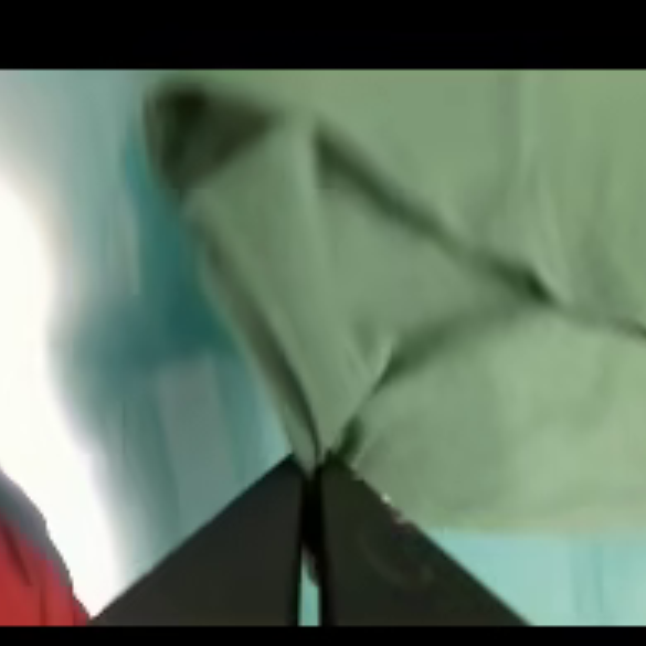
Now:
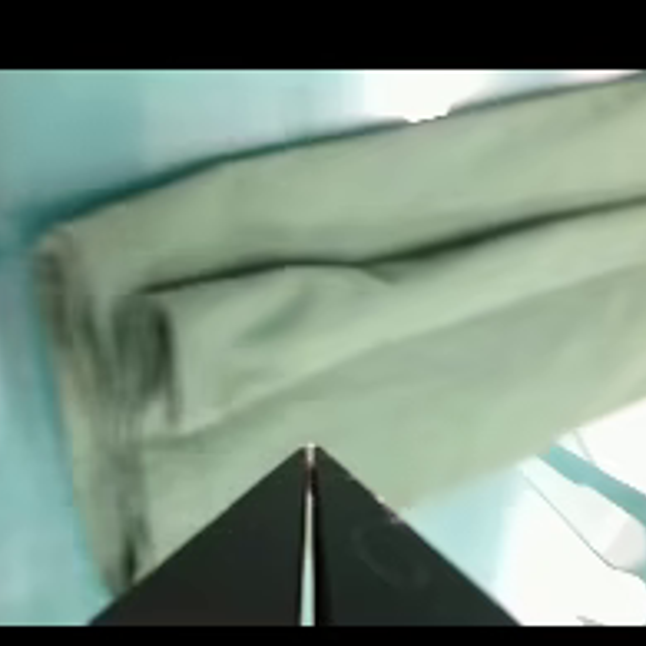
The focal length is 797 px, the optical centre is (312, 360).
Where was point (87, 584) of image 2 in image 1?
hidden
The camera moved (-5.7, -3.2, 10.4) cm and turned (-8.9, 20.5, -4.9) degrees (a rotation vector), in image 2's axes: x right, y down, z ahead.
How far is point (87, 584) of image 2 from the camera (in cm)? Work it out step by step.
Same point in image 1: hidden, so can't triangulate
Depth ≈ 30.4 cm
